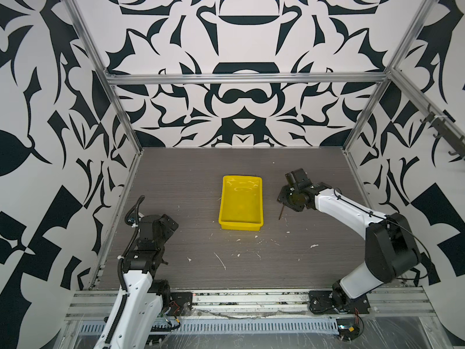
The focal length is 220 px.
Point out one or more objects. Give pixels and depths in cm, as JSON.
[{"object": "small electronics board with wires", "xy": [348, 328], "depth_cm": 71.4}, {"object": "yellow plastic bin", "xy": [240, 208], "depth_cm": 99.2}]
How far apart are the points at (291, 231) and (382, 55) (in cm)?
81.3
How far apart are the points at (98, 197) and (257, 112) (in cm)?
82.2
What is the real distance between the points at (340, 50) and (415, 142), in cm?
45.4
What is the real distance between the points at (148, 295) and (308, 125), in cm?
104.3
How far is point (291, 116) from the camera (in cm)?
113.1
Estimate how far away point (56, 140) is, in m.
0.71
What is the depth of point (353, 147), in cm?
124.3
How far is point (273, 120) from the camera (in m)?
1.15
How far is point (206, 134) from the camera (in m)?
1.21
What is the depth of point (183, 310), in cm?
73.5
